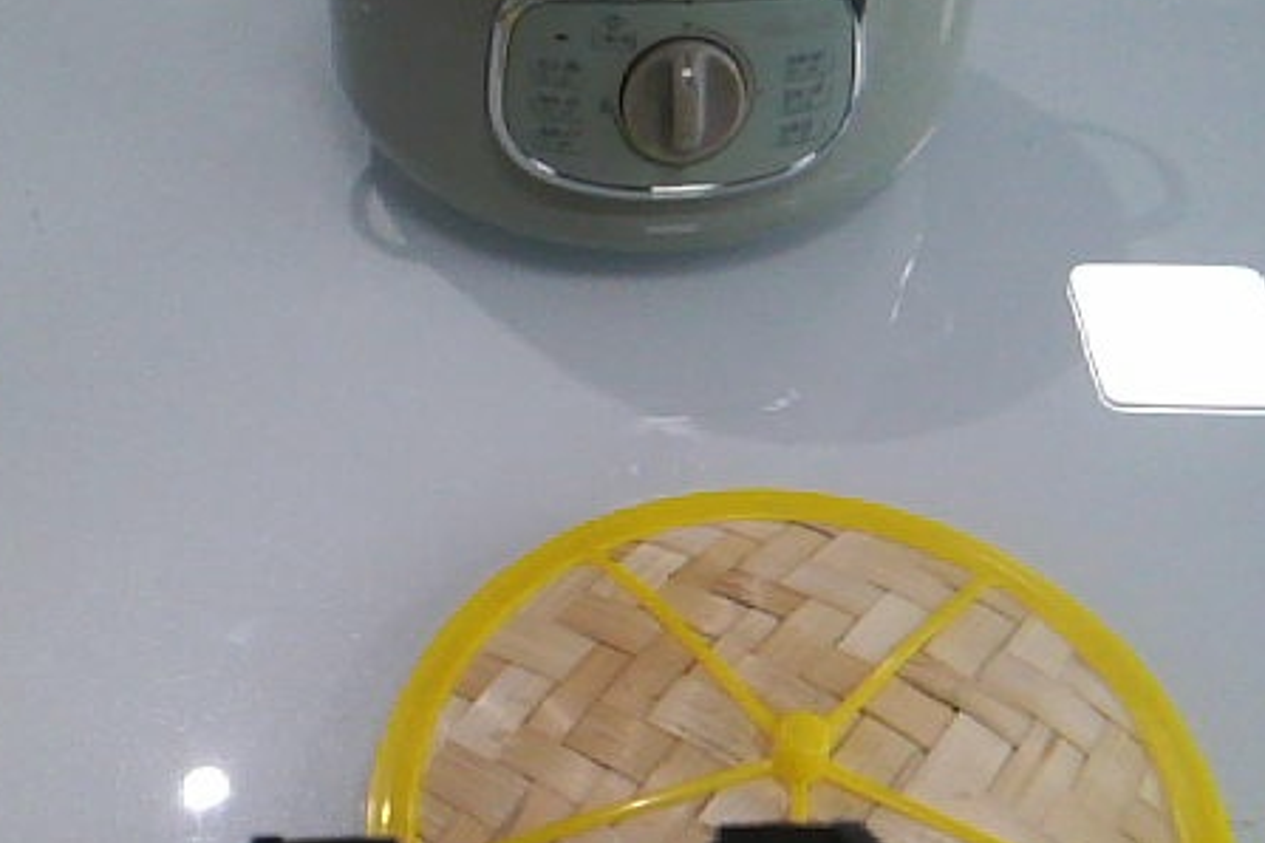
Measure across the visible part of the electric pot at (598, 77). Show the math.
Actual size ≈ 22.0 cm
Opposite edges: (341, 79), (949, 79)
Size in pixels = 949 - 341 = 608 px
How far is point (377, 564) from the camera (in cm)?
43.7
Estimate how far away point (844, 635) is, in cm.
37.6
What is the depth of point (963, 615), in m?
0.39
